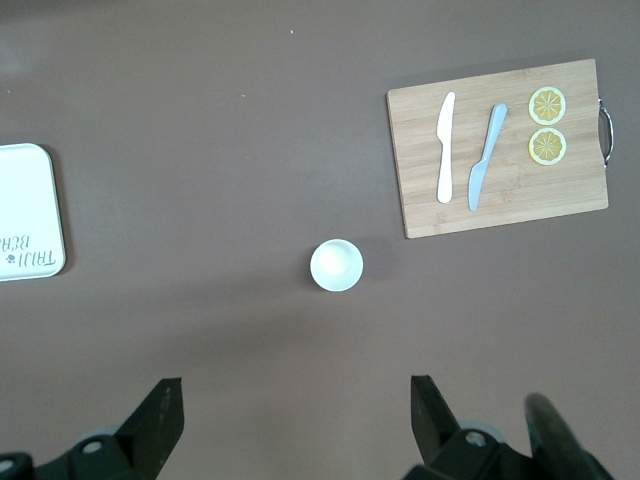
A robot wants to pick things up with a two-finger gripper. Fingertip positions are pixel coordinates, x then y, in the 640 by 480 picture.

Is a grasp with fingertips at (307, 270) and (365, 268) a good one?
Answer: Yes

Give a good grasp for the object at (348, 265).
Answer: [[307, 268], [363, 256]]

